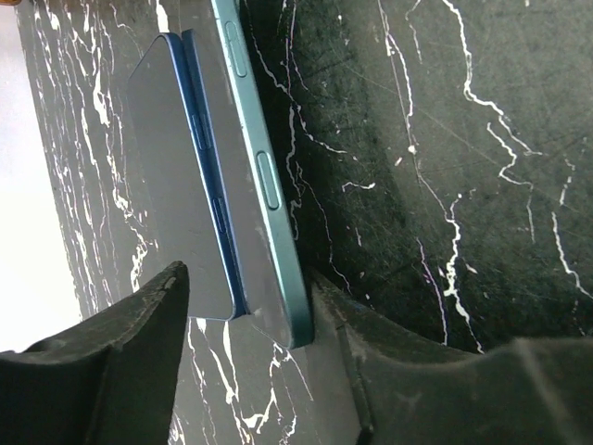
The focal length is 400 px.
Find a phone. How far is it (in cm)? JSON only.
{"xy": [184, 222], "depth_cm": 21.5}
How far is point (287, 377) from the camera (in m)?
0.18
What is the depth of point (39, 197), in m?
0.54
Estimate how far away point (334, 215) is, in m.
0.14
